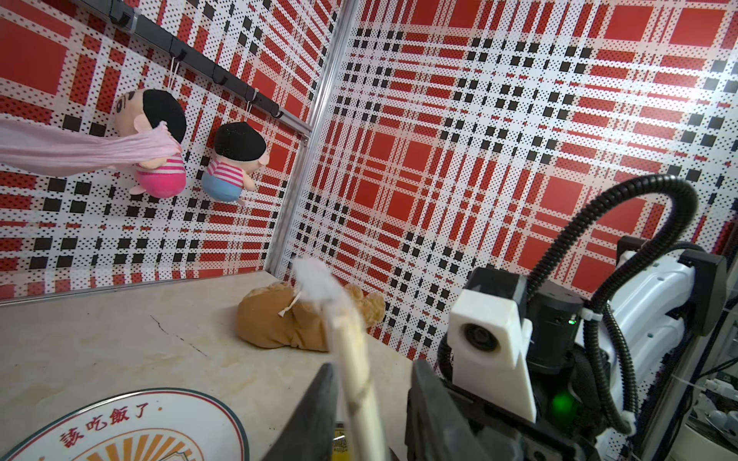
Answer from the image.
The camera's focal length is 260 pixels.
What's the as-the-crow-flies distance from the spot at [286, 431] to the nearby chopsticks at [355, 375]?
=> My estimate is 0.8 in.
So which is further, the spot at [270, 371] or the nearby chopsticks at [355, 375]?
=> That's the spot at [270, 371].
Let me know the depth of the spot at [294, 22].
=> Estimated at 27.0 in.
